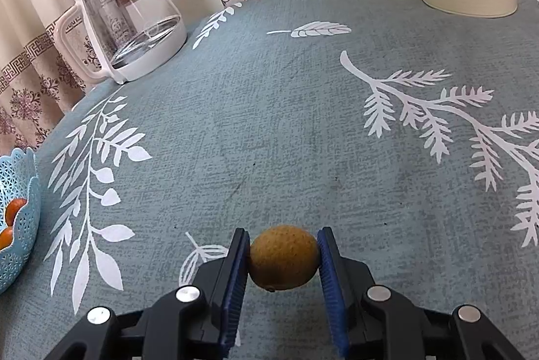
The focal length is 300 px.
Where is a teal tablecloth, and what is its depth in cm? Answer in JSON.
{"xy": [335, 141], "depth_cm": 18.6}
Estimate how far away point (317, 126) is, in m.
0.200
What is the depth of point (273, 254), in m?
0.103
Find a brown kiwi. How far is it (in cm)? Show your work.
Position in the image: (284, 256)
Edge pixels: (284, 224), (284, 291)
Apparent size = 291 - 224 = 67 px
Actual size: about 2.5 cm
Depth = focal length * actual size / apparent size = 300 * 2.5 / 67 = 11.2 cm
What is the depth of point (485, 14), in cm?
24.1
